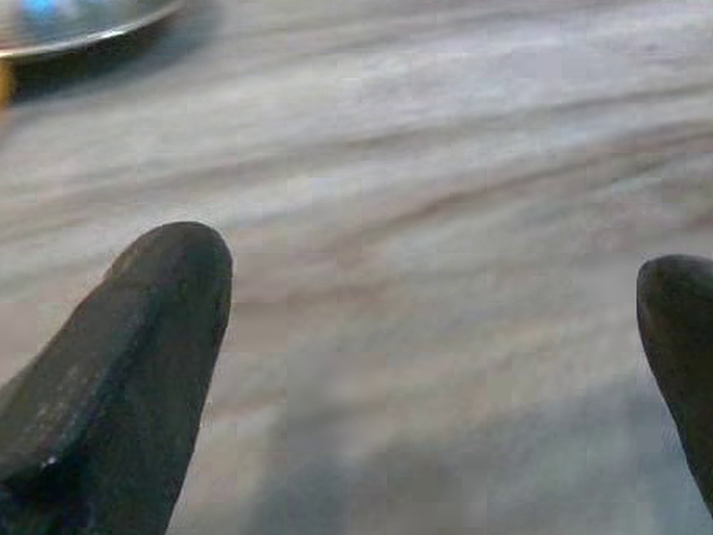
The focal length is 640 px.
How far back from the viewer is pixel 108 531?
0.215ft

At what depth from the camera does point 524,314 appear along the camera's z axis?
0.506 feet

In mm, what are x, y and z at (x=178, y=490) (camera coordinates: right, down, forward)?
(-22, 28, 83)

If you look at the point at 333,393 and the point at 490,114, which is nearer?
the point at 333,393

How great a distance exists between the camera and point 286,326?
15.5cm

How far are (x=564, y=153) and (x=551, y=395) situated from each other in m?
0.100

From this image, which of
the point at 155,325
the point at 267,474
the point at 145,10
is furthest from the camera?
the point at 145,10

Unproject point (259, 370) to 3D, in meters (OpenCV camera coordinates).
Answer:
(-0.022, 0.023, 0.146)

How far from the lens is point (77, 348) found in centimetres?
6.8

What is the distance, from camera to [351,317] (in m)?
0.157

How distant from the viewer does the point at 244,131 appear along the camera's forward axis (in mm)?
223

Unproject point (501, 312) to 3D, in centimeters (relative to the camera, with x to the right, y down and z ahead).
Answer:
(3.6, 1.1, 15.5)

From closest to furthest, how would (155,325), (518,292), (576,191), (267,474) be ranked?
(155,325) < (267,474) < (518,292) < (576,191)

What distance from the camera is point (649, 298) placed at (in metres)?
0.098

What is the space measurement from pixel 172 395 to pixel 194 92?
19.2 centimetres

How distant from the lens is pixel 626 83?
0.794 ft

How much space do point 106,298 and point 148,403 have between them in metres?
0.013

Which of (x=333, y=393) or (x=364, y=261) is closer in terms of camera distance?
(x=333, y=393)

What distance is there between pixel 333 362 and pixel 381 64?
6.21 inches

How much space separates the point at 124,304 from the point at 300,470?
66 millimetres

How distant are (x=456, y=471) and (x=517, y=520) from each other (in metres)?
0.014

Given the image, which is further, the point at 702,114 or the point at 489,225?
the point at 702,114

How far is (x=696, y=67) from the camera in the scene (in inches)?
9.88
